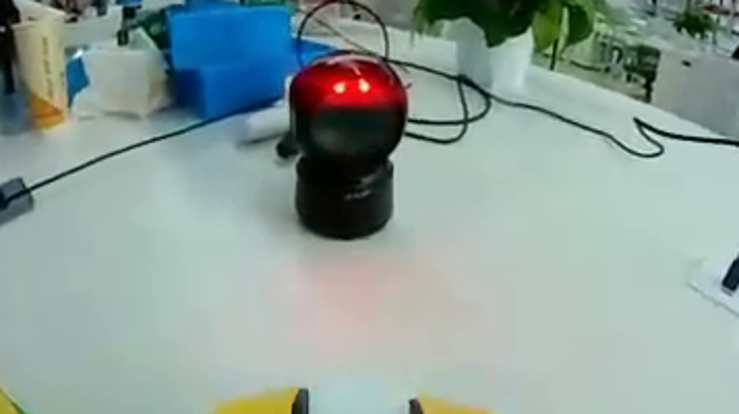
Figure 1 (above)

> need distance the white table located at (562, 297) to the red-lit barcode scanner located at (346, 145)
190mm.
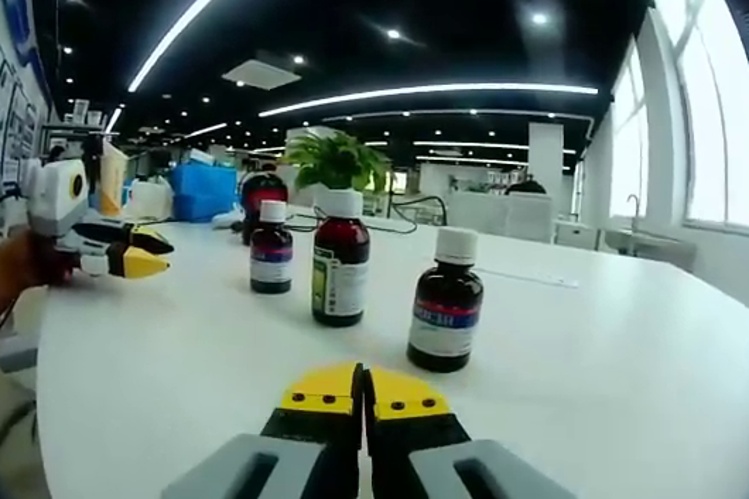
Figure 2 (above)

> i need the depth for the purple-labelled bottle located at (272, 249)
302mm.
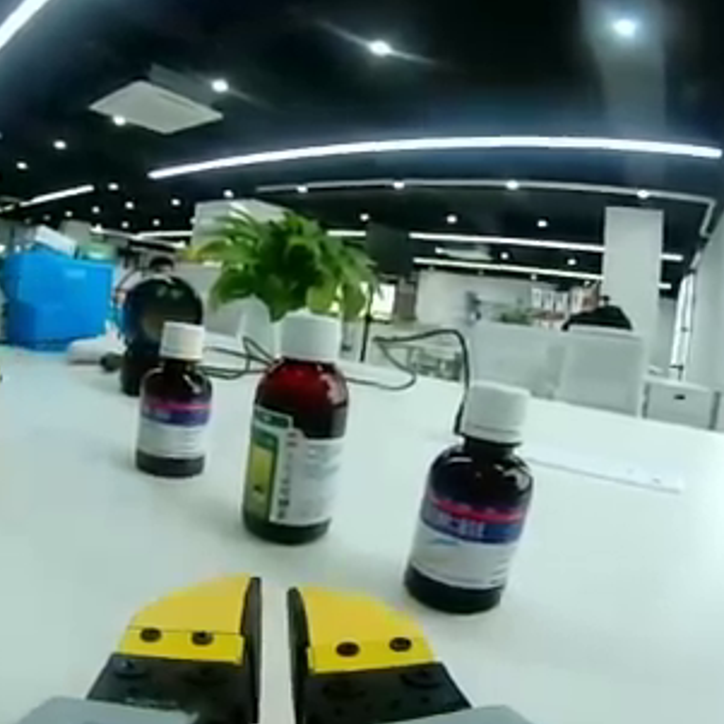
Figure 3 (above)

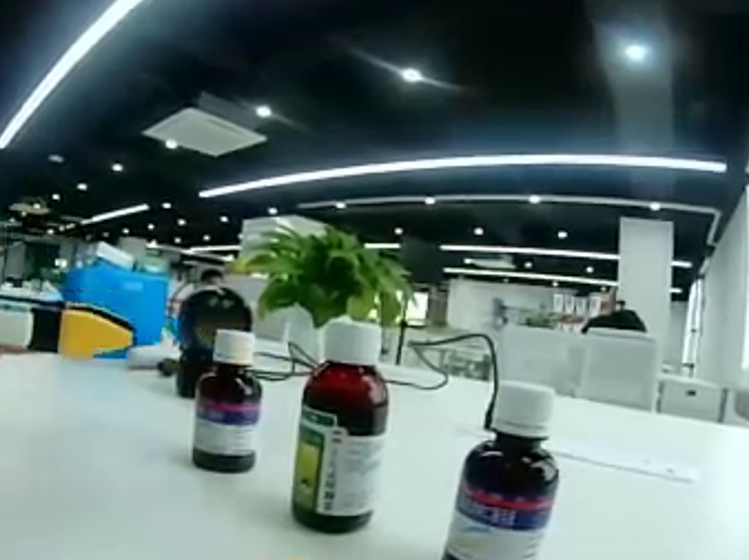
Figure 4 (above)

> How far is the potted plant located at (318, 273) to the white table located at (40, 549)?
843mm.
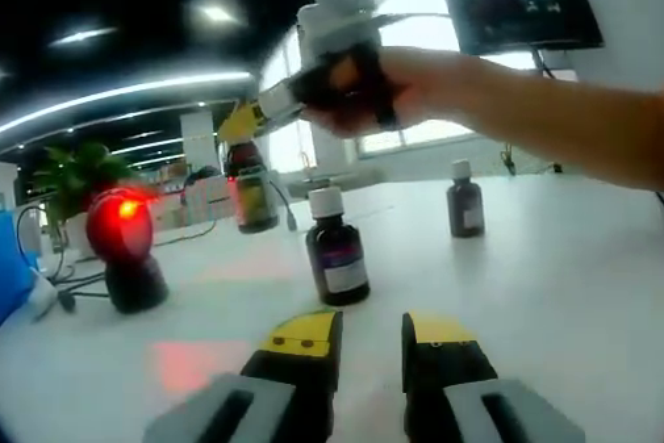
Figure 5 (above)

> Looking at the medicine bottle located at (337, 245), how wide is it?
45mm.
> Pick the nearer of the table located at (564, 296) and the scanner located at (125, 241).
The table.
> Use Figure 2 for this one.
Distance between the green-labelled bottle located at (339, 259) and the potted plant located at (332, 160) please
758mm.
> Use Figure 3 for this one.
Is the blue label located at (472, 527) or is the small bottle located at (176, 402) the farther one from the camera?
The small bottle.
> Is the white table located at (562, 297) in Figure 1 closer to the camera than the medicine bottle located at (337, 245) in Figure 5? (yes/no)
No.
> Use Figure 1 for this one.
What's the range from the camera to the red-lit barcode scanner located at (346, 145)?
310mm.
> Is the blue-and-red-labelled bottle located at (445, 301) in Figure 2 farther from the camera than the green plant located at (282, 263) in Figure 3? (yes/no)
No.
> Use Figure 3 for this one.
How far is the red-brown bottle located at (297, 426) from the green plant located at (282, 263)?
754mm.
